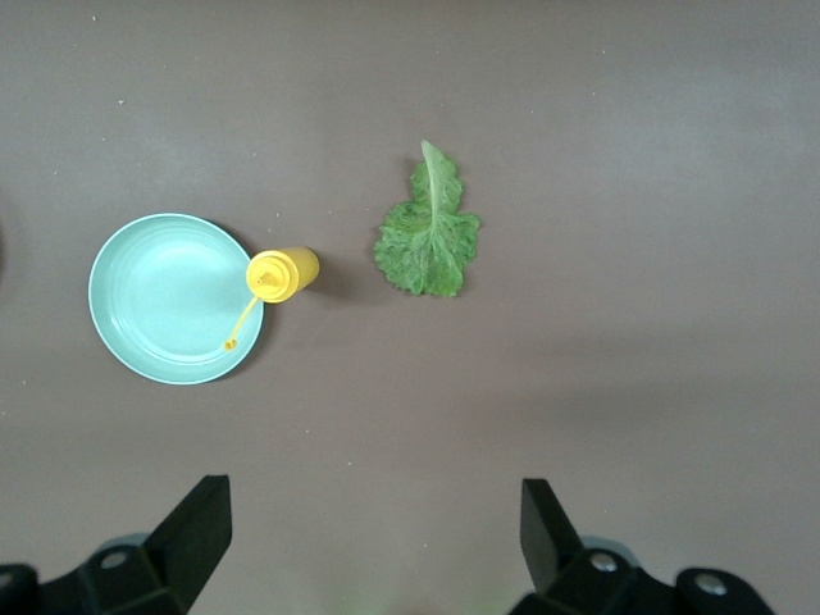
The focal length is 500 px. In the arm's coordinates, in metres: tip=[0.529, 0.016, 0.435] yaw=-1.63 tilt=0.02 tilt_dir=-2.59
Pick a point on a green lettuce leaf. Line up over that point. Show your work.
Green lettuce leaf: pixel (426, 249)
Where the gripper would land: (396, 310)
Gap right in the picture ≈ 0.036 m
Gap up in the picture ≈ 0.073 m
Picture right, in the arm's axes = (cos(yaw), sin(yaw)) = (cos(-1.63), sin(-1.63)) = (-0.059, -0.998)
Picture up, in the arm's axes = (-sin(yaw), cos(yaw)) = (0.998, -0.059)
Move = gap right × picture right + gap up × picture up = 0.036 × (-0.059, -0.998) + 0.073 × (0.998, -0.059) = (0.071, -0.040) m
Target = tip + move = (0.529, 0.016) + (0.071, -0.040) = (0.600, -0.024) m
Length of the move = √(0.071² + (-0.040)²) = 0.081 m
Already lined up (within 0.02 m)? 0.081 ≥ 0.02, so no
